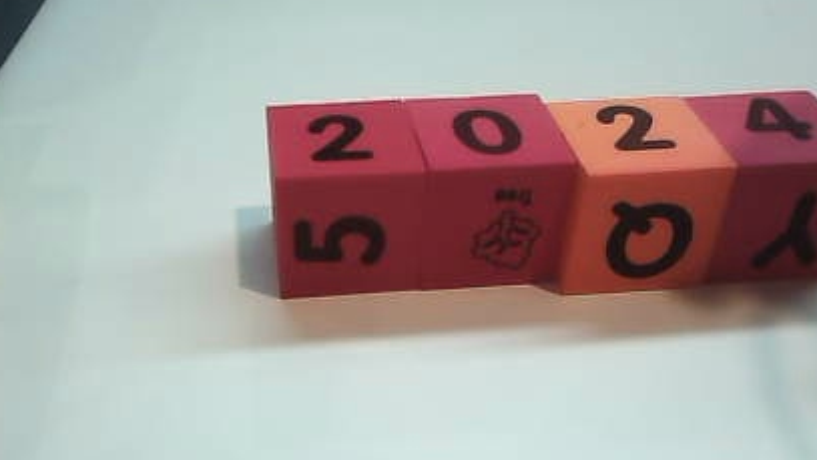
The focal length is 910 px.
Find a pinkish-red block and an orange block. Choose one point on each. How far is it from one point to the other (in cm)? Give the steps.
Pinkish-red block: pixel (350, 171), depth ≈ 29.6 cm
Orange block: pixel (657, 173), depth ≈ 29.8 cm
Gap in the image plane ≈ 10.0 cm
Depth gap = 29.8 - 29.6 = 0.2 cm
Total distance = sqrt(gap in the image plane^2 + depth gap^2) = sqrt(10.0^2 + 0.2^2) = 10.0 cm
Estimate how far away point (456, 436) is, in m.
0.272
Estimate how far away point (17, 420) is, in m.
0.277
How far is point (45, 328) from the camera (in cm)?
31.0
